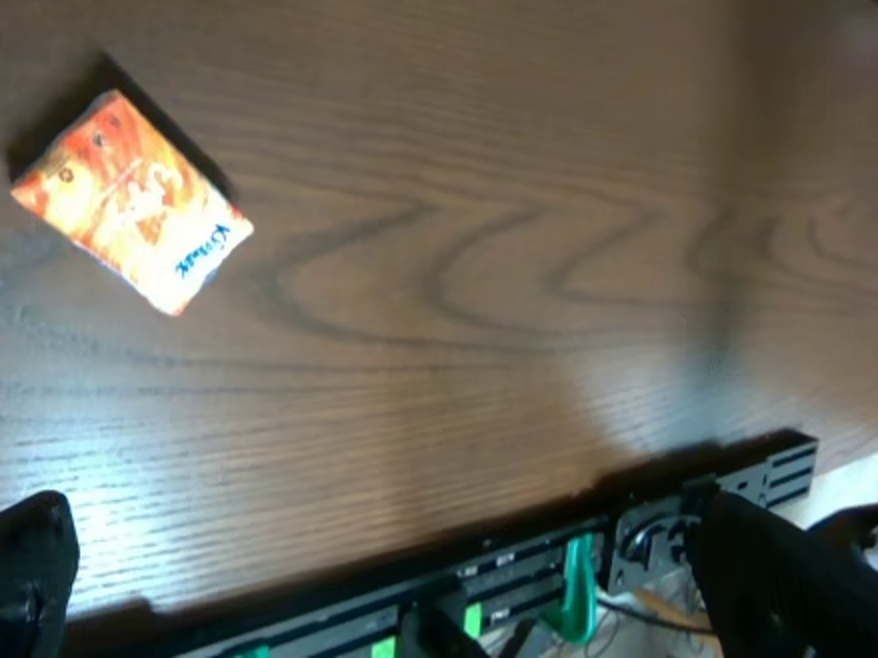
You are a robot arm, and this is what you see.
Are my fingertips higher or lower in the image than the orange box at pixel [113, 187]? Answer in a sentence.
In the image, the fingertips appear lower than the orange box at pixel [113, 187].
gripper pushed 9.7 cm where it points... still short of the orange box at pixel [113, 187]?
yes
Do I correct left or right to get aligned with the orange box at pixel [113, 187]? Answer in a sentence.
From the hand's current position, the orange box at pixel [113, 187] is to the left.
